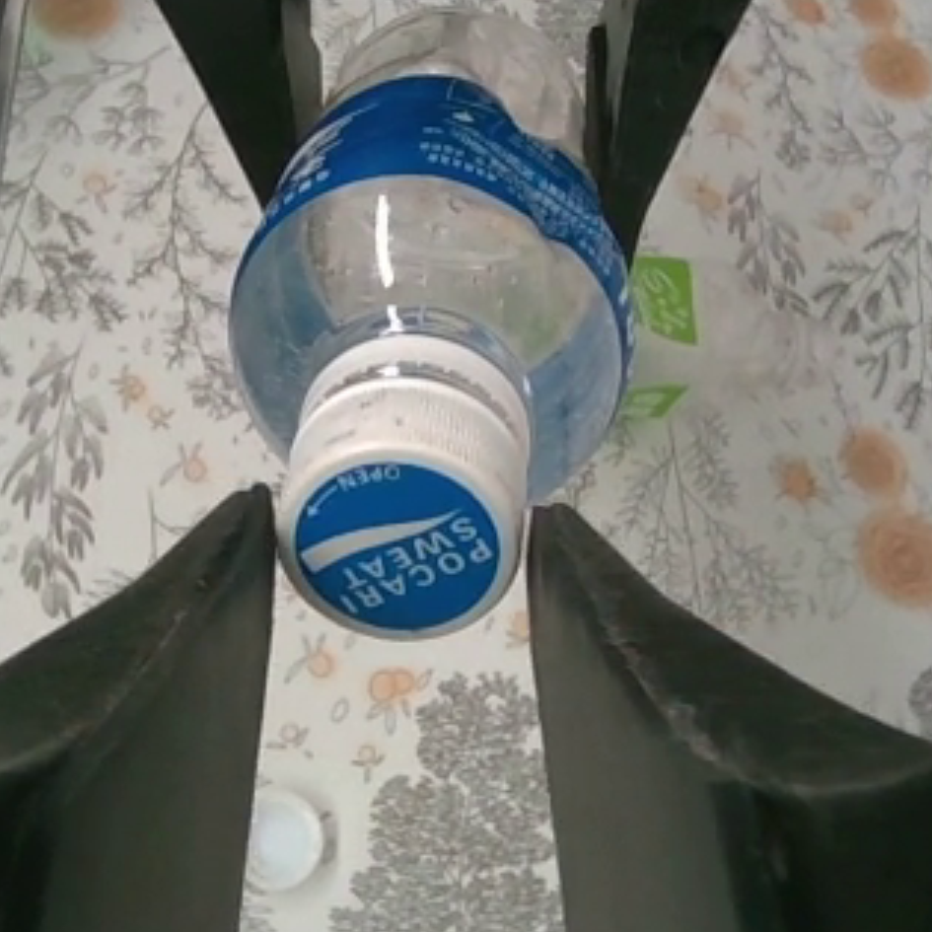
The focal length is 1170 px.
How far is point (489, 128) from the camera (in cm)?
17.6
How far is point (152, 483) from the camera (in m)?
0.45
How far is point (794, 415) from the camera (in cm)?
49.9
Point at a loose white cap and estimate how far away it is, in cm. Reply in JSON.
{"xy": [285, 841], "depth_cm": 39.9}
